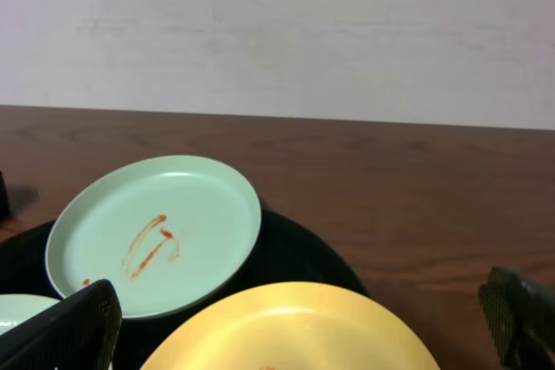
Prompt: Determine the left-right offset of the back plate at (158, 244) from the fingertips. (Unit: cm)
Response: left by 11.9 cm

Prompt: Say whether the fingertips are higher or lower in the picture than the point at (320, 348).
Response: higher

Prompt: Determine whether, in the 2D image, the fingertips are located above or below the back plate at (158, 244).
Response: below

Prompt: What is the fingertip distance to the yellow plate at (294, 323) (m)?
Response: 0.179 m

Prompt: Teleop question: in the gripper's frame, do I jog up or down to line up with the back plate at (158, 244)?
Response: down

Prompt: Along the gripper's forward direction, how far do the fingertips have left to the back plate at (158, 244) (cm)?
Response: 19.9 cm

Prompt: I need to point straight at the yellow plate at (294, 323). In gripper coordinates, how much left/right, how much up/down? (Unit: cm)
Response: right by 0.2 cm, down by 13.5 cm

